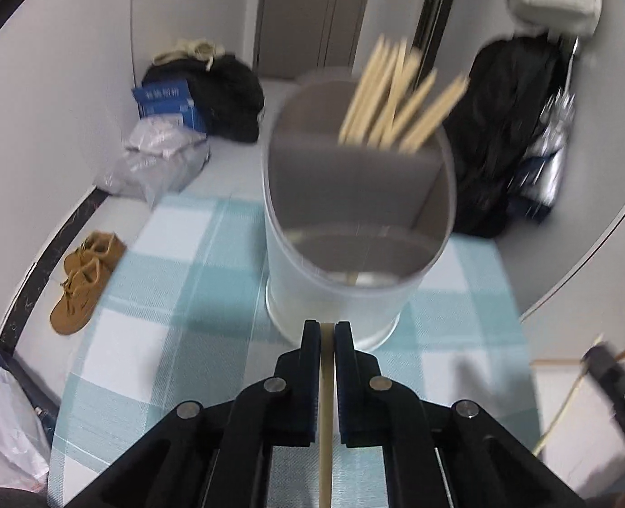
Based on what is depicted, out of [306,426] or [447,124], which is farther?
[447,124]

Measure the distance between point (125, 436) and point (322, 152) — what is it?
0.254 metres

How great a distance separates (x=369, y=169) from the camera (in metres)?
0.175

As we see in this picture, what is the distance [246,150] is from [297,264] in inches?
47.85

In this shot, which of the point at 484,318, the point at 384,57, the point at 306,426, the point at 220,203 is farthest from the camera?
the point at 220,203

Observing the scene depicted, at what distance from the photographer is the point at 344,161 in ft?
0.561

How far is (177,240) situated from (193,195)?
0.252 ft

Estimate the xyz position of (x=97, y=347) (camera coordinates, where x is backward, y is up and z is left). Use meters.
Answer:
(-0.185, -0.082, 0.195)

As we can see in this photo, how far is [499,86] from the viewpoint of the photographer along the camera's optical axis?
29.0 centimetres

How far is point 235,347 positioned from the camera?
0.215 metres

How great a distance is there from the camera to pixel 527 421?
17.7 centimetres

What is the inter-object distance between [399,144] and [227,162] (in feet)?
3.584

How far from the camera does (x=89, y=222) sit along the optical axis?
2.678 ft

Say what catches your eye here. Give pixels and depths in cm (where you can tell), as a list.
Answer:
- blue box [167,102]: 94.7 cm
- plastic bag [166,152]: 90.9 cm
- single wooden chopstick [326,428]: 10.6 cm
- black coat [502,135]: 33.9 cm
- blue-and-white checked tablecloth [167,307]: 22.8 cm
- white round utensil holder [352,243]

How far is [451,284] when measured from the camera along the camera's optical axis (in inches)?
11.19

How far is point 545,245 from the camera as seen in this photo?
336 mm

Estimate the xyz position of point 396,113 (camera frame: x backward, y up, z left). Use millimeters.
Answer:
(-176, 101, -59)

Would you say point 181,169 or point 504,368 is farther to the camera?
point 181,169
